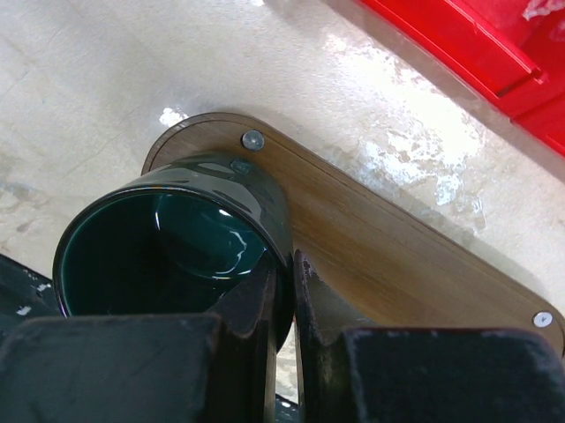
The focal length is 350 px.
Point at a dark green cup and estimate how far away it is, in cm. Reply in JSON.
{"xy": [165, 244], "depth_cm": 18.3}
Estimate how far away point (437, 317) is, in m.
0.23
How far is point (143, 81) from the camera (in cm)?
20.8
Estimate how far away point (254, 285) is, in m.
0.10
